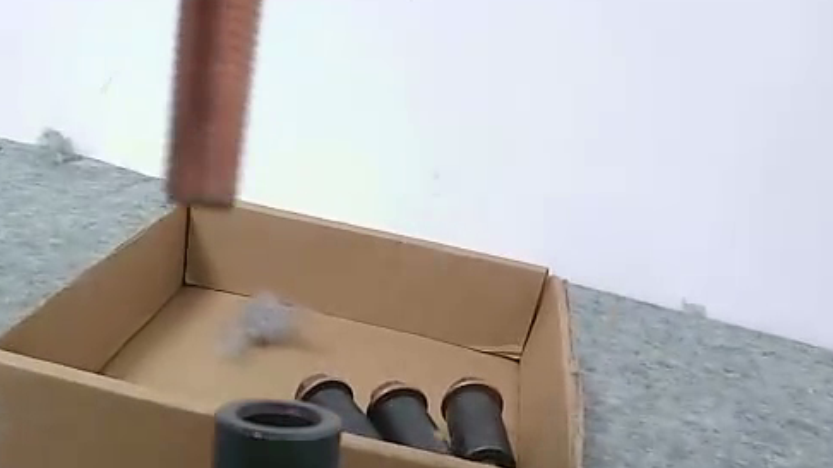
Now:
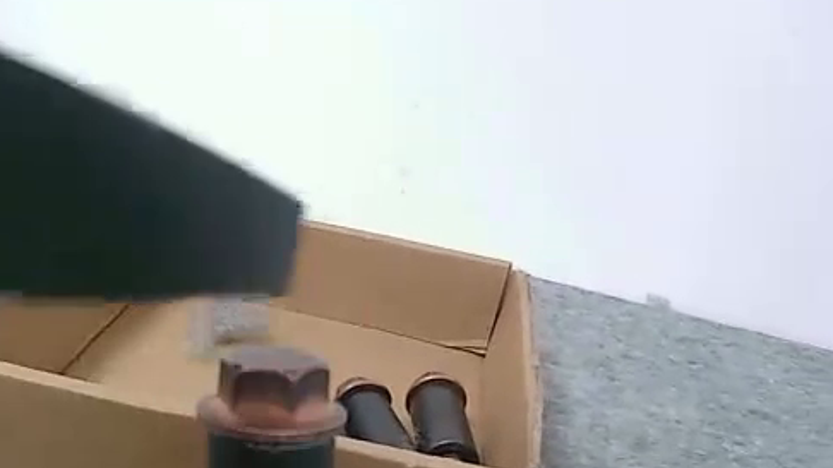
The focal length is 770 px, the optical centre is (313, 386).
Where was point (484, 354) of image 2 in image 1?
[519, 359]
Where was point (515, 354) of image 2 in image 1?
[553, 360]
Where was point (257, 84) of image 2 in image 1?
[291, 88]
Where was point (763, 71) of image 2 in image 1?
[805, 77]
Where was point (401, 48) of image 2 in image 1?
[437, 52]
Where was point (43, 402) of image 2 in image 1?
[85, 402]
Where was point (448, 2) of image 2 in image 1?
[484, 6]
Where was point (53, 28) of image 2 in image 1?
[90, 31]
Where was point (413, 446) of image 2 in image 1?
[450, 451]
